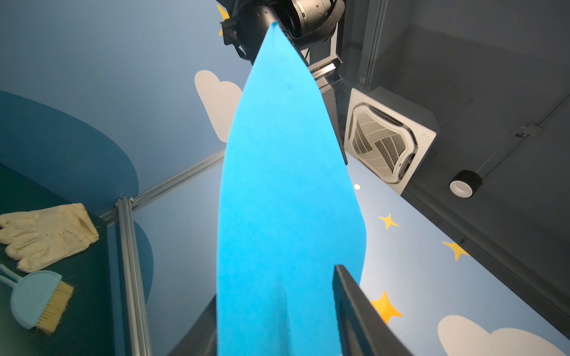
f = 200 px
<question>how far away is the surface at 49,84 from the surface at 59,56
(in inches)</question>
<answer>approx. 2.9 inches</answer>
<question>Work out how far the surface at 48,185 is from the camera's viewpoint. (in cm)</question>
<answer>approx. 62.5 centimeters</answer>
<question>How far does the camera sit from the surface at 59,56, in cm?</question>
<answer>approx. 48.2 centimeters</answer>
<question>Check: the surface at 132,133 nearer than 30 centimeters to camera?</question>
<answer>no</answer>
